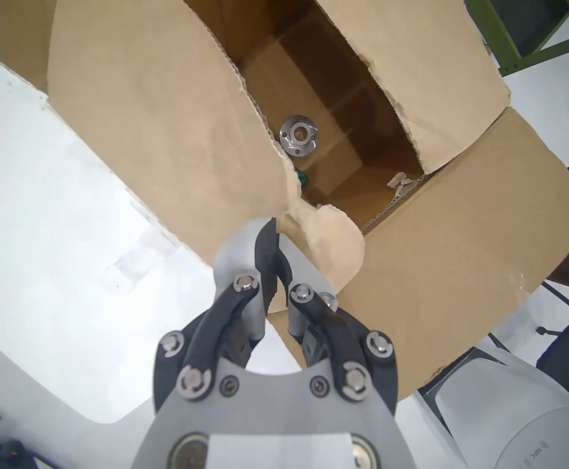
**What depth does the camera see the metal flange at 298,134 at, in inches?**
~11.9 in

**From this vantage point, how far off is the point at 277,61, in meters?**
~0.281 m

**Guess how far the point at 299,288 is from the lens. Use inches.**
~3.6 in

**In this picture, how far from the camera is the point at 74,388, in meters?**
~0.358 m

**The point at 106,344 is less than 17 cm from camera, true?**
no

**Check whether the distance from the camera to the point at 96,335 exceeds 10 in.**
yes

